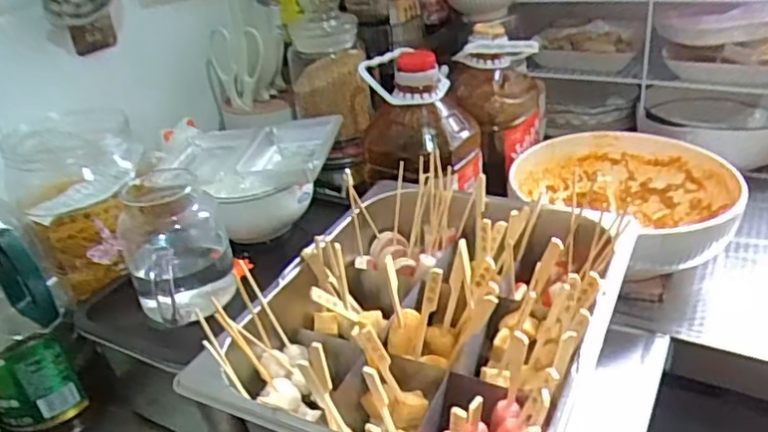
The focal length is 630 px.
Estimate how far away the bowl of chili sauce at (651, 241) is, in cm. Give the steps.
Edge pixels: (507, 195), (749, 195)
Real size ≈ 28.6 cm
Size in the image = 749 - 507 = 242 px
Distance from the camera = focal length × real size / size in the image = 630 × 28.6 / 242 = 74.5 cm
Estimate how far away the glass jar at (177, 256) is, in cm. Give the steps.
Edge pixels: (149, 172), (198, 320)
Real size ≈ 13.4 cm
Size in the image = √((198 - 149)² + (320 - 172)²) = 156 px
Distance from the camera = focal length × real size / size in the image = 630 × 13.4 / 156 = 54.1 cm
